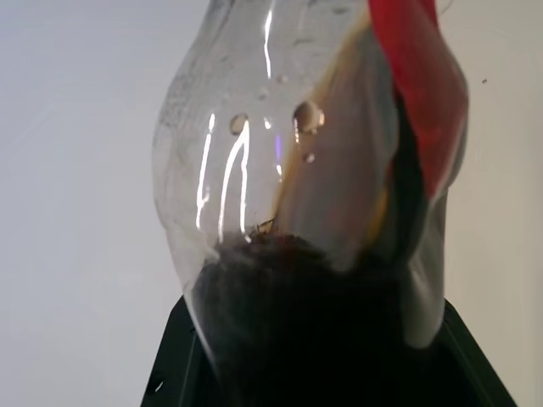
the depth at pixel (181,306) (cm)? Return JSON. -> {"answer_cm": 7.1}
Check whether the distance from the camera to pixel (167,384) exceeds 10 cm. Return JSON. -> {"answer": false}
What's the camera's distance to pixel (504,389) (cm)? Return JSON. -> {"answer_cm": 6.8}
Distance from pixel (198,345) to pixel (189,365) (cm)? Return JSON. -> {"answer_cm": 0.4}
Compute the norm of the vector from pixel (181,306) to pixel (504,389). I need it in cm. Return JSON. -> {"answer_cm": 6.9}
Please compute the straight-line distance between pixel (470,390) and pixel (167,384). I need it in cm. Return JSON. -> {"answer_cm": 5.9}
